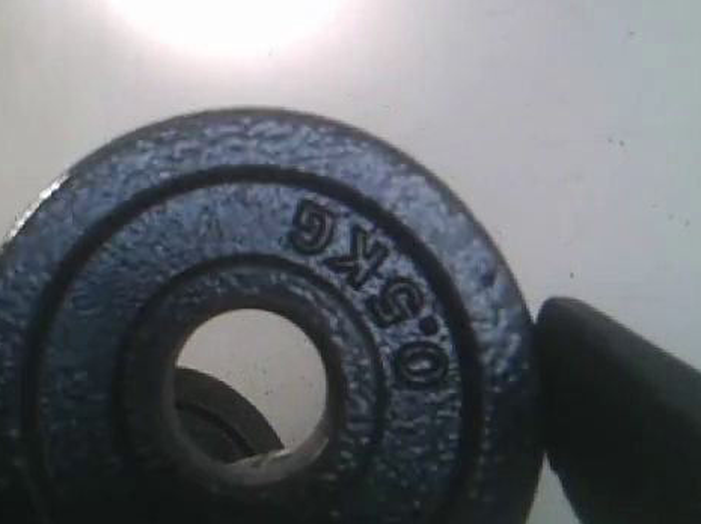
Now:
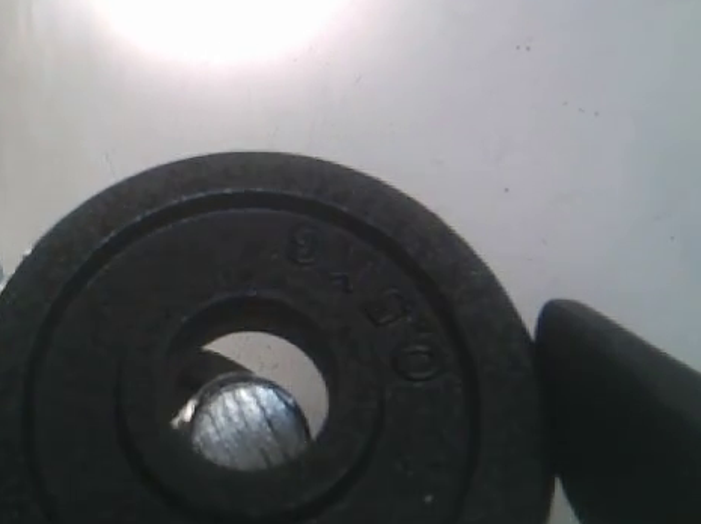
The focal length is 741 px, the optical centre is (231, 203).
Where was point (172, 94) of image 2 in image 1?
[195, 97]
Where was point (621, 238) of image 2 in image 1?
[687, 350]
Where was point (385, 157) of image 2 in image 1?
hidden
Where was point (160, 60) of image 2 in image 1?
[187, 61]
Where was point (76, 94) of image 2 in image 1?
[80, 71]
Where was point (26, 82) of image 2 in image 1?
[21, 46]
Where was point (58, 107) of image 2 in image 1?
[55, 80]
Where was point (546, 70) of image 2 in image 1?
[632, 170]
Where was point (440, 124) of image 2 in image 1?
[503, 196]
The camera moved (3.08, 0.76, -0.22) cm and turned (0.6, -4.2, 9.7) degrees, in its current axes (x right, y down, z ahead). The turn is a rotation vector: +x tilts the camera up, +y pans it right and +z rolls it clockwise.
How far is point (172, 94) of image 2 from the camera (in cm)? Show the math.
Match in image 1: (195, 97)
Lens distortion: small
Without the rotation = (195, 97) rotated by (-0.6, 4.2, -9.7) degrees = (232, 108)
Parallax in x = 232 - 172 = 60 px
Pixels from centre = 232 - 231 = 1 px
Depth = (focal length × move right - pixels from centre × move ahead) / parallax = (741 × 3.08 - 1 × (-0.22)) / 60 = (2282.28 - (-0.22)) / 60 = 2282.5 / 60 = 38.0 cm
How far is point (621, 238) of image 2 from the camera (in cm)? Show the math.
Match in image 1: (687, 350)
Lens distortion: small
Without the rotation = (687, 350) rotated by (-0.6, 4.2, -9.7) degrees = (787, 278)
Parallax in x = 787 - 621 = 166 px
Pixels from centre = 787 - 231 = 556 px
Depth = (focal length × move right - pixels from centre × move ahead) / parallax = (741 × 3.08 - 556 × (-0.22)) / 166 = (2282.28 - (-122.32)) / 166 = 2404.6 / 166 = 14.5 cm
